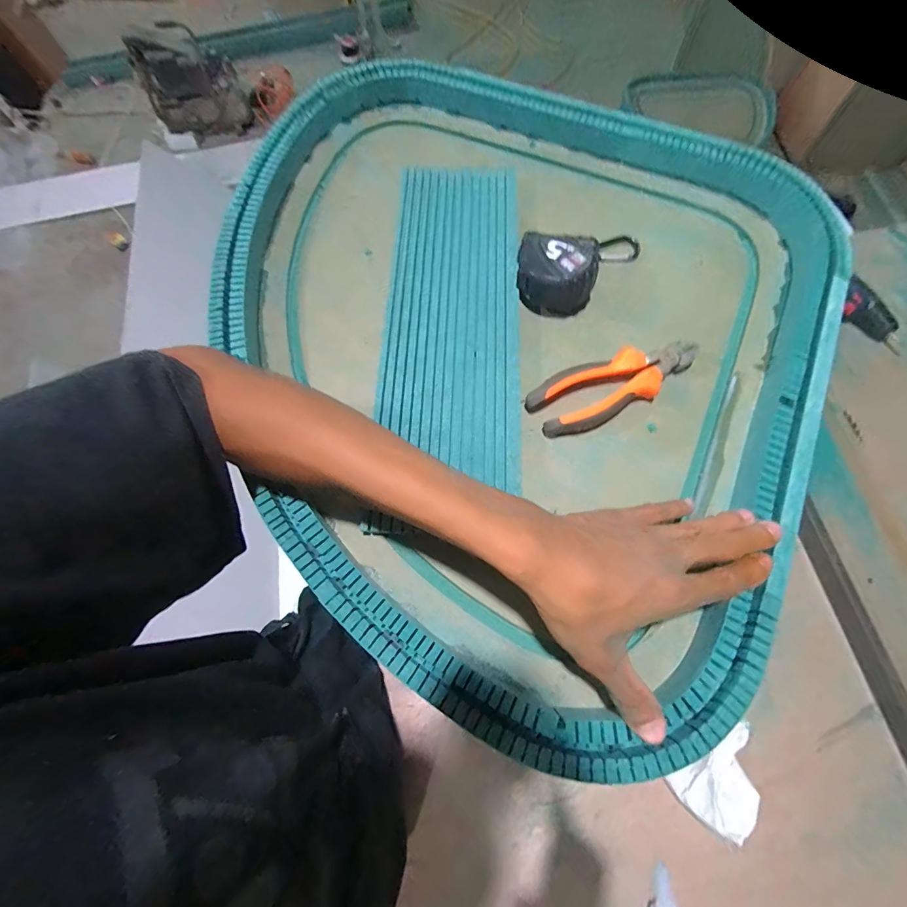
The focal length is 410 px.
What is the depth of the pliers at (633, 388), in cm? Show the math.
Edge pixels: (542, 425), (697, 347)
Actual size across the view ≈ 15.0 cm
Apparent size = √((697 - 542)² + (425 - 347)²) = 174 px
Depth = focal length · actual size / apparent size = 410 · 15.0 / 174 = 35.3 cm
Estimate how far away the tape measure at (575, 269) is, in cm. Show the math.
Edge pixels: (517, 255), (638, 255)
Actual size across the view ≈ 11.6 cm
Apparent size = 638 - 517 = 121 px
Depth = focal length · actual size / apparent size = 410 · 11.6 / 121 = 39.3 cm
